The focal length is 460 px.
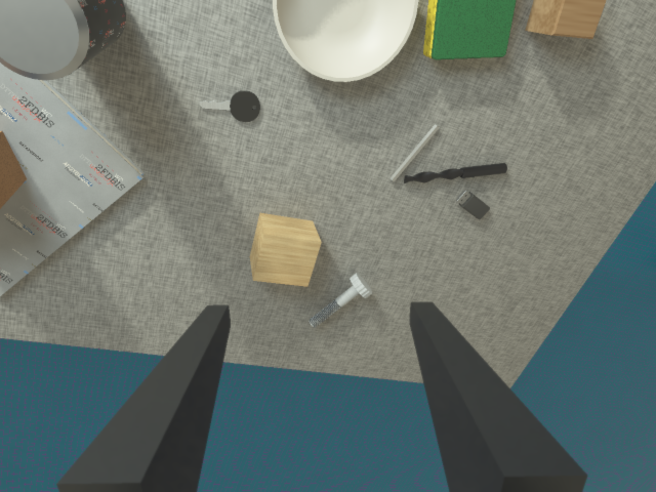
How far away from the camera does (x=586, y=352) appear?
1.70 meters

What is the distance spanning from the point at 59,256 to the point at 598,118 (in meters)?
0.56

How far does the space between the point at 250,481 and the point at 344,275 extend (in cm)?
144.1

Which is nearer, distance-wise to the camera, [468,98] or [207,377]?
[207,377]

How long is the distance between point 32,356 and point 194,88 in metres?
1.14

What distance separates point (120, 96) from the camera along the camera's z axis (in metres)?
0.38

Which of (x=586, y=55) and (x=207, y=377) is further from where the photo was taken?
(x=586, y=55)

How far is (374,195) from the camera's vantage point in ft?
1.55

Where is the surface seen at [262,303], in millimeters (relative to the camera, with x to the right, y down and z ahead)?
(-72, 65, 512)

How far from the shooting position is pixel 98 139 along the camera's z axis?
0.38 meters

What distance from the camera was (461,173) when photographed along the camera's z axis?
47.3 centimetres

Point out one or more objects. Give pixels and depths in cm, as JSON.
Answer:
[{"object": "key", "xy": [238, 106], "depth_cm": 39.6}, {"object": "book", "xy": [50, 192], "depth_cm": 39.0}, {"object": "bowl", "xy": [343, 34], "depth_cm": 38.6}, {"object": "block", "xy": [284, 250], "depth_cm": 43.2}, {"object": "can", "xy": [47, 33], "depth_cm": 23.2}]

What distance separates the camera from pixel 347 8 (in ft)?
1.24

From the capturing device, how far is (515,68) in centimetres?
43.8

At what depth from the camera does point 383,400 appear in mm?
1595

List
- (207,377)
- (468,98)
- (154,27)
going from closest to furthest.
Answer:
(207,377)
(154,27)
(468,98)

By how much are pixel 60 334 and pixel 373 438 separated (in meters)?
1.43

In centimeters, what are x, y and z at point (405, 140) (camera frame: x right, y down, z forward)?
(7.6, -10.3, 45.1)
